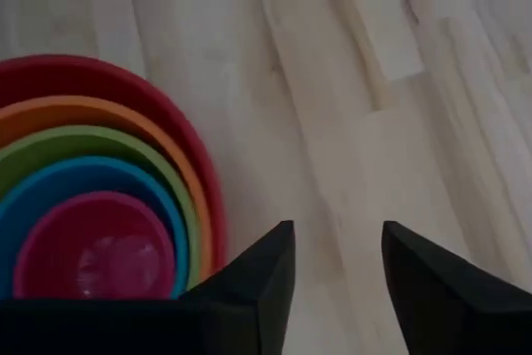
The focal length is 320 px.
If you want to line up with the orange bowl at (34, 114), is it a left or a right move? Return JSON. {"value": "left"}
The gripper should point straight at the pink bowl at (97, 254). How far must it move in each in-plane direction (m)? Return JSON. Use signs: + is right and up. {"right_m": -0.181, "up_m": -0.094}
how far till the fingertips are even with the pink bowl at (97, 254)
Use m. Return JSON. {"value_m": 0.125}
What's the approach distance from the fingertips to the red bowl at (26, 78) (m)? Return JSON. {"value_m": 0.139}
